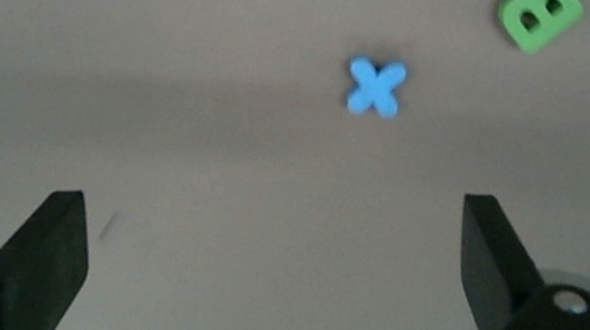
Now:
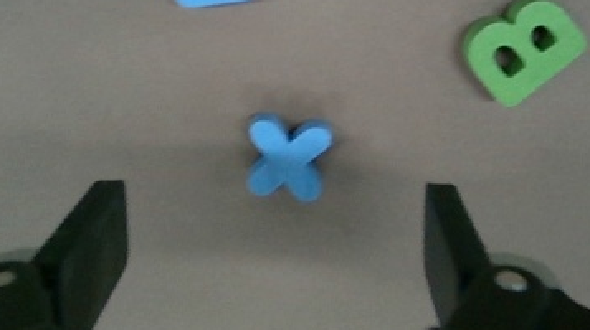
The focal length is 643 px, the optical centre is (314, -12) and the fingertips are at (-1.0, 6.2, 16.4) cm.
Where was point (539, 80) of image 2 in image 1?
[551, 35]
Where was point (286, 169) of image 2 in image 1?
[374, 94]
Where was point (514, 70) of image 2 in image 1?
[534, 28]
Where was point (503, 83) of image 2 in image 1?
[525, 37]
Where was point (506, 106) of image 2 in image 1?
[527, 53]
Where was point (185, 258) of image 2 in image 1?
[301, 157]
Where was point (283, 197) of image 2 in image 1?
[371, 114]
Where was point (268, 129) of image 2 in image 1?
[362, 67]
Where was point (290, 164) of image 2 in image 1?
[377, 91]
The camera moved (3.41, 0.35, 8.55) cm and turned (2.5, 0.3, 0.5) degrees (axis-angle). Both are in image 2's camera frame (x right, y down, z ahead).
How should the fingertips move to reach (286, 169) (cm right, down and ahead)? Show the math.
Same point in image 1: (374, 94)
Lens distortion: small
Without the rotation = (374, 94) rotated by (-2.5, -0.3, -0.5) degrees = (372, 122)
Disparity in x = 372 - 286 = 86 px
Pixels from centre = 372 - 314 = 58 px
Depth = (focal length * move right - pixels from centre * move ahead) / disparity = (643 * 3.41 - 58 * 8.55) / 86 = (2192.63 - 495.9) / 86 = 1696.73 / 86 = 19.7 cm
Right of the camera = (x - centre x) * depth / focal length = (286 - 314) * 19.7 / 643 = -0.9 cm
Down from the camera = (y - centre y) * depth / focal length = (169 - (-12)) * 19.7 / 643 = 5.5 cm
From the fingertips = (right, down, depth) - fingertips = (-0.9, 5.5, 19.7) - (-1.0, 6.2, 16.4) = (0.1, -0.7, 3.3) cm
Would closing now pinch that exact spot? no
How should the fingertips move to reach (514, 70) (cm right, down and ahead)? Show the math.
Same point in image 1: (534, 28)
Lens distortion: small
Without the rotation = (534, 28) rotated by (-2.5, -0.3, -0.5) degrees = (531, 54)
Disparity in x = 531 - 514 = 17 px
Pixels from centre = 531 - 314 = 217 px
Depth = (focal length * move right - pixels from centre * move ahead) / disparity = (643 * 3.41 - 217 * 8.55) / 17 = (2192.63 - 1855.35) / 17 = 337.28 / 17 = 19.8 cm
Right of the camera = (x - centre x) * depth / focal length = (514 - 314) * 19.8 / 643 = 6.2 cm
Down from the camera = (y - centre y) * depth / focal length = (70 - (-12)) * 19.8 / 643 = 2.5 cm
From the fingertips = (right, down, depth) - fingertips = (6.2, 2.5, 19.8) - (-1.0, 6.2, 16.4) = (7.2, -3.7, 3.4) cm
Would closing now pinch that exact spot? no
